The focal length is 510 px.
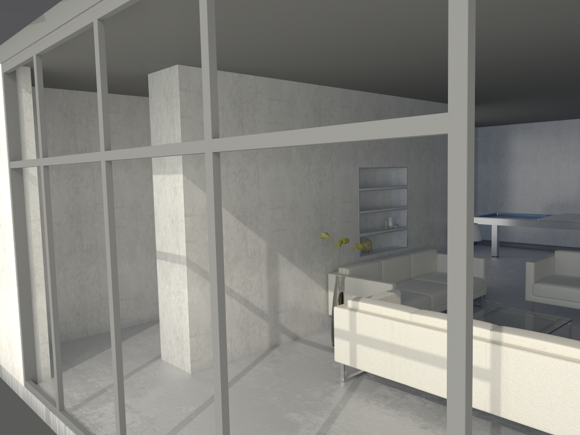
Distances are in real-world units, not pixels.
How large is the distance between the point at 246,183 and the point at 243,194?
100 millimetres

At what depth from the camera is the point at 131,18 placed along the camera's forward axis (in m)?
2.79

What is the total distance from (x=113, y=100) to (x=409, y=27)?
3.40 metres

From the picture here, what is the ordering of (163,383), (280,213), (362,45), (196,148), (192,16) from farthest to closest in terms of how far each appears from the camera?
(280,213)
(163,383)
(362,45)
(192,16)
(196,148)

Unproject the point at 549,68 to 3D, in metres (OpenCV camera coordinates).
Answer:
(2.29, -1.32, 4.51)

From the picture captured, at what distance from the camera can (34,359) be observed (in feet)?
13.3

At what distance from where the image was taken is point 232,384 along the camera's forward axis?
156 inches

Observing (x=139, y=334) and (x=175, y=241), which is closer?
(x=175, y=241)

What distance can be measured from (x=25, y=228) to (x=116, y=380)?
1833 millimetres

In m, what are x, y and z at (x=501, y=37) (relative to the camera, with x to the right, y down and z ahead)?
(1.41, -1.20, 3.40)

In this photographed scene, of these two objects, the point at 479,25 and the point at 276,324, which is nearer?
the point at 479,25

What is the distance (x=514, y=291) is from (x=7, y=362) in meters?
5.89

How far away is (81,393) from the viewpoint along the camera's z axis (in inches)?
152

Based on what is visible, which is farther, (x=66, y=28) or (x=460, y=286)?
(x=66, y=28)

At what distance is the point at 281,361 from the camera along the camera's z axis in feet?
14.5

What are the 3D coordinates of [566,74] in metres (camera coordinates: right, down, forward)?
(2.62, -1.35, 4.84)

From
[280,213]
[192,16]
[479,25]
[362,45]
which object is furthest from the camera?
[280,213]

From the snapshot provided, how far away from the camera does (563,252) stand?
5896 mm

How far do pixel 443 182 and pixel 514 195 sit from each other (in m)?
4.34

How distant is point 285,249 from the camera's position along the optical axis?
4.87 meters

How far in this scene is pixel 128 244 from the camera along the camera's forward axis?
551 centimetres

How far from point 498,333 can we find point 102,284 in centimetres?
394

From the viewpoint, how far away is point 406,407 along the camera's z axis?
3514 millimetres
